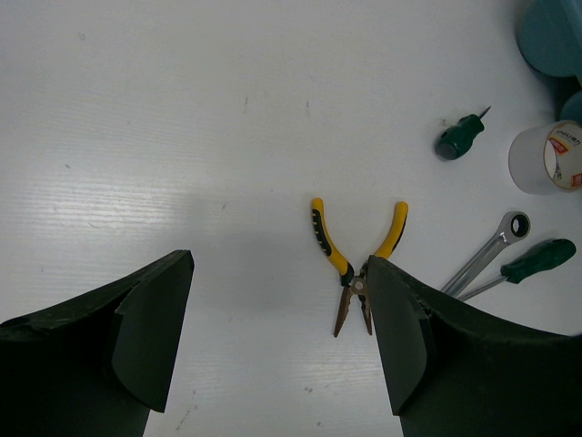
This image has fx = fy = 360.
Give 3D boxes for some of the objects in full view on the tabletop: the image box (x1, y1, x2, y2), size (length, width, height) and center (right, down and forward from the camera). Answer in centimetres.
green screwdriver: [435, 107, 491, 160]; [7.4, 3.1, 3.1]; [19.5, -9.6, 40.7] cm

